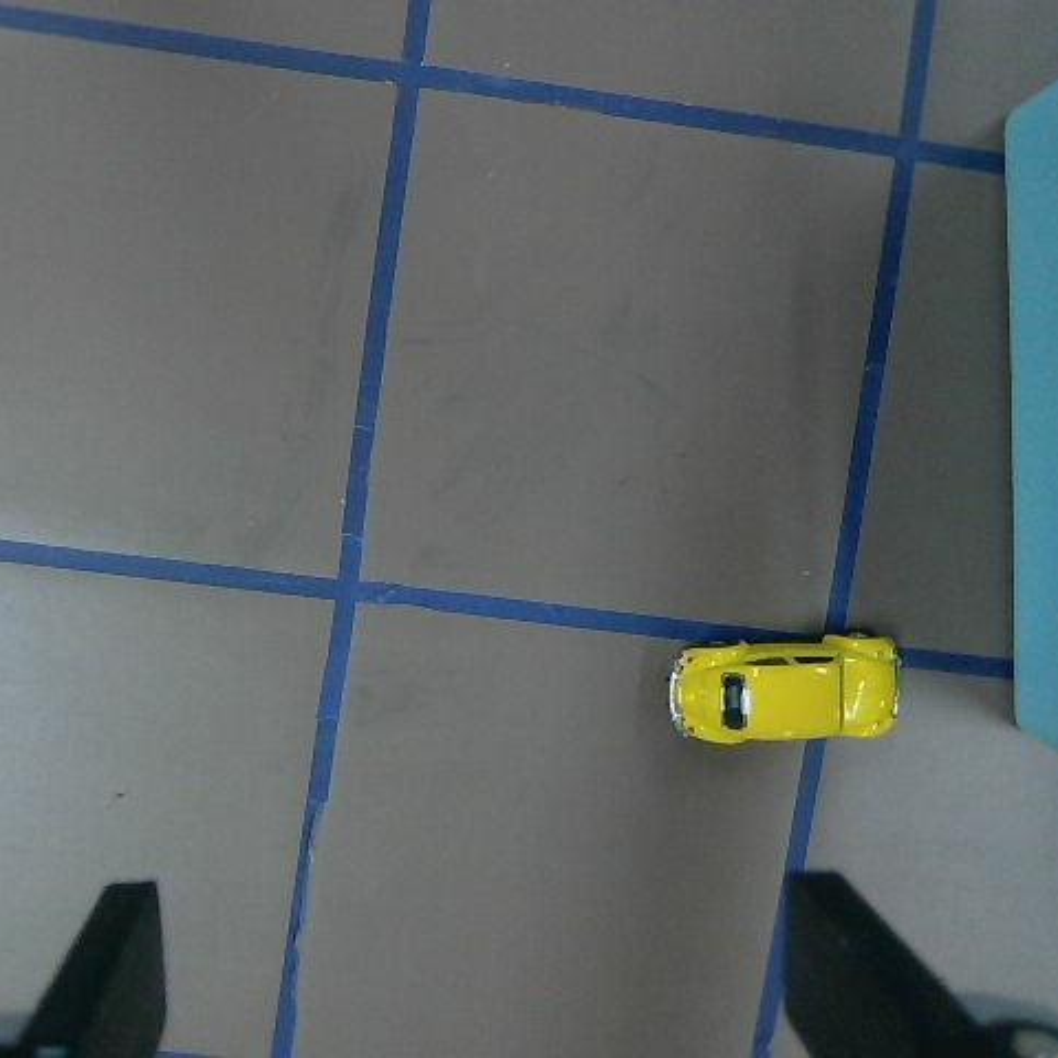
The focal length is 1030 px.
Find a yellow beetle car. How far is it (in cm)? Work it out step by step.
Position in the image: (741, 693)
Edge pixels: (670, 694), (896, 683)
Apparent size = √((896 - 670)² + (694 - 683)²) = 226 px
Actual size ≈ 10.2 cm
Depth = focal length · actual size / apparent size = 1030 · 10.2 / 226 = 46.5 cm
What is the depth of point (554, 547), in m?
0.487
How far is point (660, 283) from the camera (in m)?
0.479
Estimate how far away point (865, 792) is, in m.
0.505
